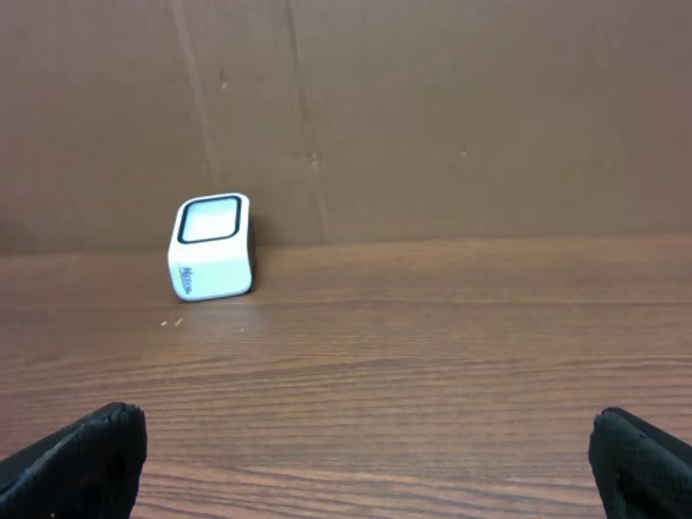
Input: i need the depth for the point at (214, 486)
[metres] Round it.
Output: Maybe 0.31 metres.
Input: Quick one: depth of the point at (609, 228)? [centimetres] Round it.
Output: 57 centimetres.
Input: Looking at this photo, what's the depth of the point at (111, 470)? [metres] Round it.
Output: The camera is 0.09 metres from the point at (111, 470).
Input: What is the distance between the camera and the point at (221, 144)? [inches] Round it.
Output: About 25 inches from the camera.
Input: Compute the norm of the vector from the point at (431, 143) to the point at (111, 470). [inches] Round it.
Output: It comes to 21 inches.
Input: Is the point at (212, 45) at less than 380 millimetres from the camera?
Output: no
